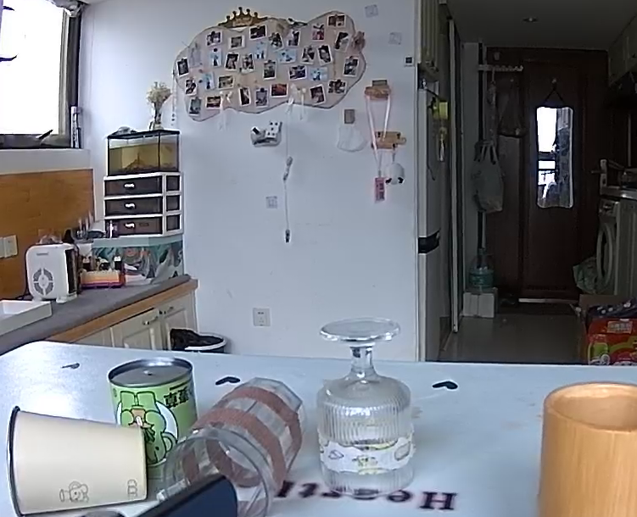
Please determine how far apart the spot at (x=450, y=264) and the spot at (x=472, y=458) are. [metres]
Answer: about 3.10 metres
Tell me how far into the scene the spot at (x=276, y=133) sits, measured from the camera. [metres]
Answer: about 2.76 metres
Find a cream cup and give the pixel.
Answer: (x=81, y=463)
